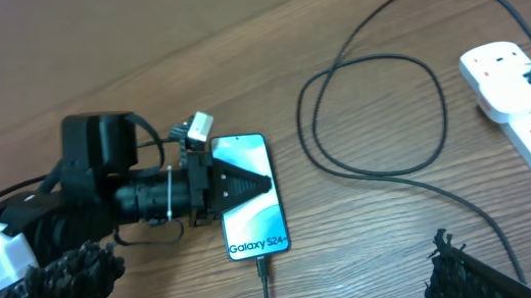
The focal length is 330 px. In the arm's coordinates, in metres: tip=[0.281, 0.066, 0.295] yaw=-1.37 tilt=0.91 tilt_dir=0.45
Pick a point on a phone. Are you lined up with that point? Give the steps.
Phone: at (254, 229)
Where the gripper would land if it went straight down: (364, 290)
Gap right in the picture ≈ -0.119 m
Gap up in the picture ≈ 0.068 m
Picture right, in the arm's axes = (cos(yaw), sin(yaw)) = (cos(-1.37), sin(-1.37)) = (0.199, -0.980)
Picture up, in the arm's axes = (-sin(yaw), cos(yaw)) = (0.980, 0.199)
Move = gap right × picture right + gap up × picture up = -0.119 × (0.199, -0.980) + 0.068 × (0.980, 0.199) = (0.043, 0.130) m
Goal = tip + move = (0.281, 0.066) + (0.043, 0.130) = (0.324, 0.196) m
Distance to move = √(0.043² + 0.130²) = 0.137 m
Lined up (within 0.02 m)? 0.137 ≥ 0.02, so no
